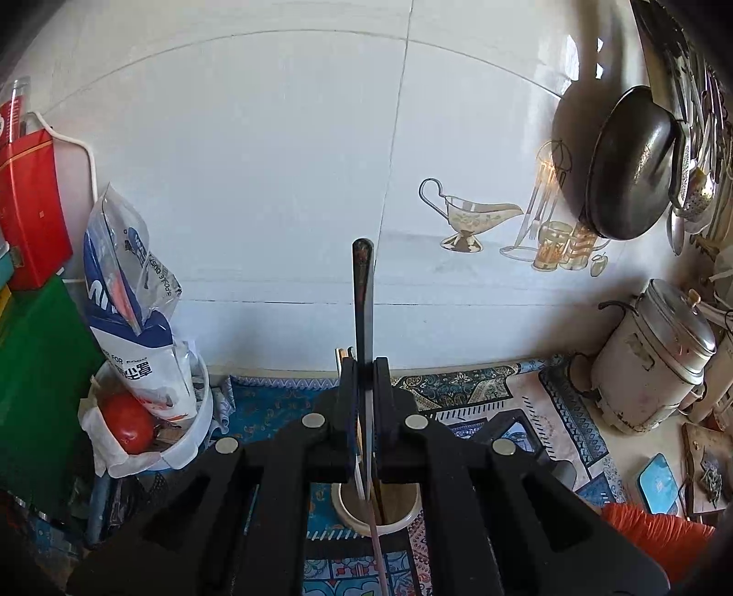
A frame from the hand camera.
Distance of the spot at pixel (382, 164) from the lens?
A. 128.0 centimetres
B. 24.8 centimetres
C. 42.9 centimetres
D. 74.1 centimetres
B
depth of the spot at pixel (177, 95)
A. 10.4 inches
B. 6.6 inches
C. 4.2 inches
B
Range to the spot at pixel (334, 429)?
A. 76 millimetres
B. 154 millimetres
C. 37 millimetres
A
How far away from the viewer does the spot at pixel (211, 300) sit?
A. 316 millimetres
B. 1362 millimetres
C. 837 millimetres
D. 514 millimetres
A
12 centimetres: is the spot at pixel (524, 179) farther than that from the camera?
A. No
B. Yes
B
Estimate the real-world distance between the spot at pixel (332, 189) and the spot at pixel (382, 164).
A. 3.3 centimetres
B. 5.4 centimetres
B
